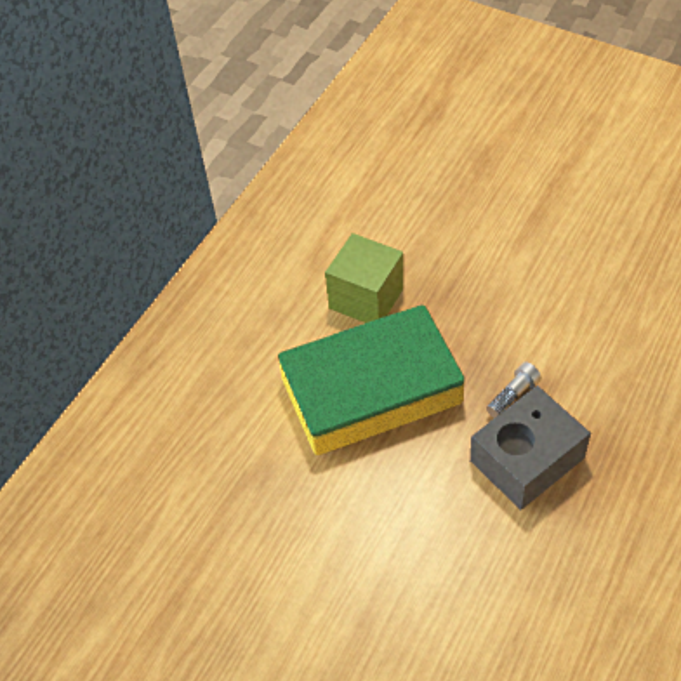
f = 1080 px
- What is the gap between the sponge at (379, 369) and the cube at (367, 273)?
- ~1.3cm.
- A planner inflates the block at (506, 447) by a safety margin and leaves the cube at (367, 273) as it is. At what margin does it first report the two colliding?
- ~12.9cm.
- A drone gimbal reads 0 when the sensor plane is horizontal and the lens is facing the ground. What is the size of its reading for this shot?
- ~37 deg.
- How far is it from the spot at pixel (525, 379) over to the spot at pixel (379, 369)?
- ~10.4cm.
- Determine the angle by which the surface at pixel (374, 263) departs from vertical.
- ~90 deg.
